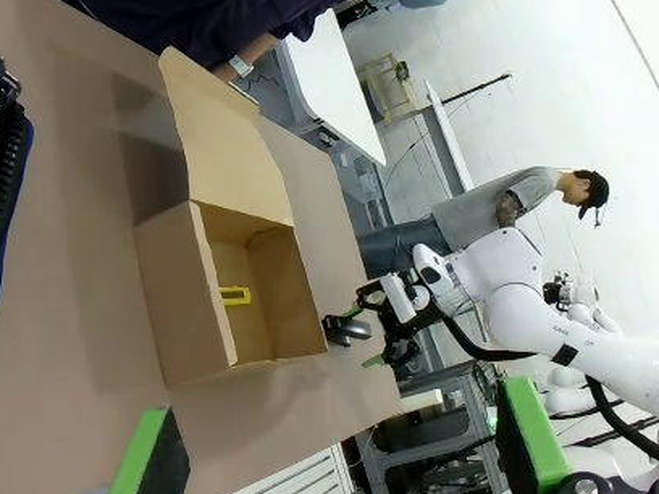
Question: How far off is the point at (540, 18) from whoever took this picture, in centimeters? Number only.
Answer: 398.9

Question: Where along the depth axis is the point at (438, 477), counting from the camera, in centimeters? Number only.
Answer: 257.2

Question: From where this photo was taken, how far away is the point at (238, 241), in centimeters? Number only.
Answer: 82.1

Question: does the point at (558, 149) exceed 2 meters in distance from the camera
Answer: yes

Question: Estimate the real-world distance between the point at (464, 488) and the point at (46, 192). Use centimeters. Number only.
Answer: 247.3

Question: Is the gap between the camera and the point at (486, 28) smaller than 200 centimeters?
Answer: no

